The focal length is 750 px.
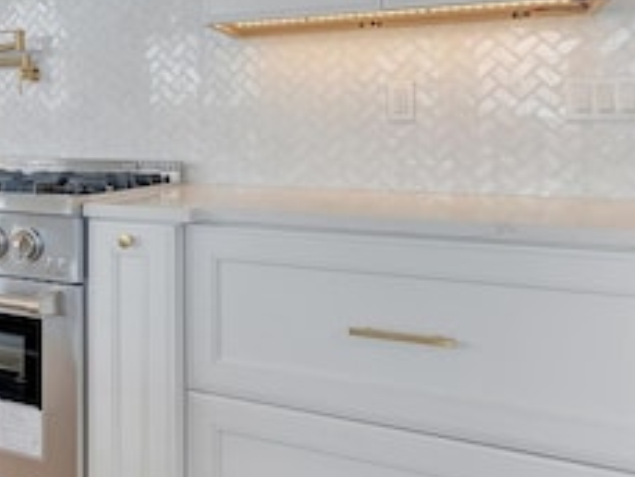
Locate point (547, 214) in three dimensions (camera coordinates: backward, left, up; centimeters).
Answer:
(-170, -43, 6)

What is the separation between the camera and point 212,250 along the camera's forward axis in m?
1.69

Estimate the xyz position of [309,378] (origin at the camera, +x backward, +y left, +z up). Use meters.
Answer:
(-1.68, 0.04, -0.29)

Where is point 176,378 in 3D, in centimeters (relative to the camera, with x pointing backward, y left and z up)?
(-172, 33, -32)

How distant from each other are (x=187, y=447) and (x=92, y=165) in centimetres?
105

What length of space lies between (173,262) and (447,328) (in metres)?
0.57

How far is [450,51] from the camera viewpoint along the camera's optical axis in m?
2.18

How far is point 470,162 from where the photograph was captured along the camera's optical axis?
7.21 feet

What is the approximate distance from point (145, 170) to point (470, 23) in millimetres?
1029

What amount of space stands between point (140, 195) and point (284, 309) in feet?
1.67

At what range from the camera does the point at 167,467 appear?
1747mm

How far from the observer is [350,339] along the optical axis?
5.44ft

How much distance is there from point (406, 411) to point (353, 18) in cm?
99

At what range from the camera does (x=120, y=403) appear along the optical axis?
1.75 m

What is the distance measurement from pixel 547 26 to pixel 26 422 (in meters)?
1.68

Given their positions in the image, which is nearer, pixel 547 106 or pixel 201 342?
pixel 201 342

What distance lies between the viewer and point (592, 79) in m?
2.12

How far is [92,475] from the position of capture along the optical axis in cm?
178

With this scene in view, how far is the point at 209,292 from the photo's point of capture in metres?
1.71
